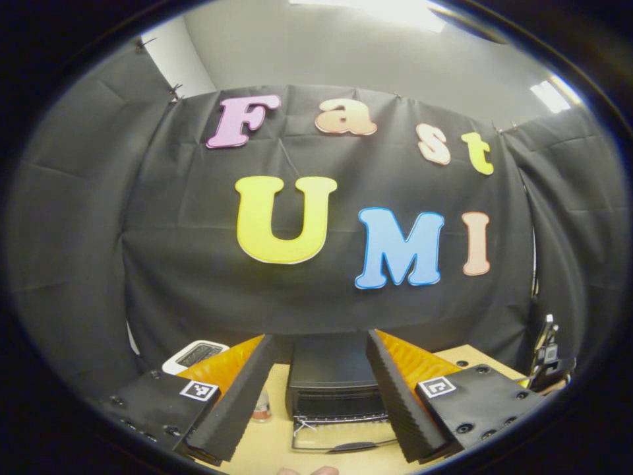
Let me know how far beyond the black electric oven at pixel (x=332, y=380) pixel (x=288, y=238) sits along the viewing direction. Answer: 36.6 cm
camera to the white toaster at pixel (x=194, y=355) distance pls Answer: 42.4 cm
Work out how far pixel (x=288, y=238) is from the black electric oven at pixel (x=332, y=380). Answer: 51.8 cm
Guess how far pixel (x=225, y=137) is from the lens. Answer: 71.6 cm
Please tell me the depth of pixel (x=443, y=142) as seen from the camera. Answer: 76.7 cm
